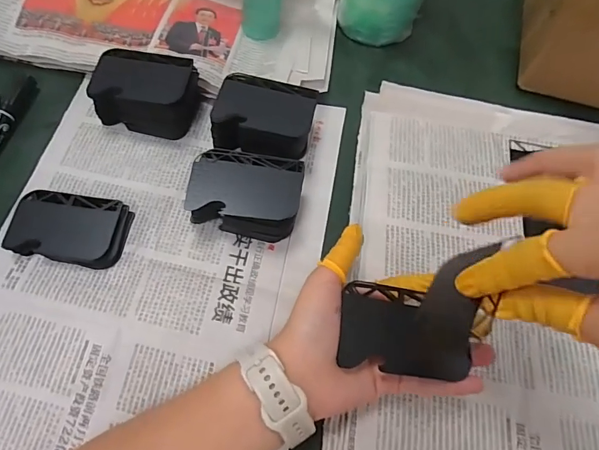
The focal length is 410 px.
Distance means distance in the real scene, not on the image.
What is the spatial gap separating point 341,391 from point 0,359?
9.68 inches

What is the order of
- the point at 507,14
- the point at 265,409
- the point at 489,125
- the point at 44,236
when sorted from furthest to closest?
the point at 507,14, the point at 489,125, the point at 44,236, the point at 265,409

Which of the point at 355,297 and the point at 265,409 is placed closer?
the point at 265,409

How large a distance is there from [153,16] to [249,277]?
295mm

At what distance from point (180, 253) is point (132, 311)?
5.9 centimetres

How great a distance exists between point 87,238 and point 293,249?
0.558 ft

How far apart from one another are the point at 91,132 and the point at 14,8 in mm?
163

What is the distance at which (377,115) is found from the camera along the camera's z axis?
0.410 metres

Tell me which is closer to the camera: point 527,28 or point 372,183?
point 372,183

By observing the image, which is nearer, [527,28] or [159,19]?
[159,19]

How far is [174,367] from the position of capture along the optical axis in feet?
1.012

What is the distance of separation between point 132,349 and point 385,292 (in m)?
0.190

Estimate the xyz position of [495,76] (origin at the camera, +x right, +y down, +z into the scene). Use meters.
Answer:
(0.203, -0.157, 0.451)

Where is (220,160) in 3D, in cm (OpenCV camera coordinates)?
(-6.5, -5.2, 32.9)

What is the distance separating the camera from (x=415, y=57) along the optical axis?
45.4 cm

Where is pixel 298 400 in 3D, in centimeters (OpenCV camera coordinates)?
(-0.2, 10.4, 25.8)

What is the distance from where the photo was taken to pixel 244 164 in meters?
0.330

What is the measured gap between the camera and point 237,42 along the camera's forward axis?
421 millimetres

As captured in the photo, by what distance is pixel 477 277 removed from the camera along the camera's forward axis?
0.224 m

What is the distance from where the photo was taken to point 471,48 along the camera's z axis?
46.2 cm

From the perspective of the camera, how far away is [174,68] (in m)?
0.348

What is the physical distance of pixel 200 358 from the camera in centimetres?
31.3

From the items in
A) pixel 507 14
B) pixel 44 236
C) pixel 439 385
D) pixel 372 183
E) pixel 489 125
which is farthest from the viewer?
pixel 507 14
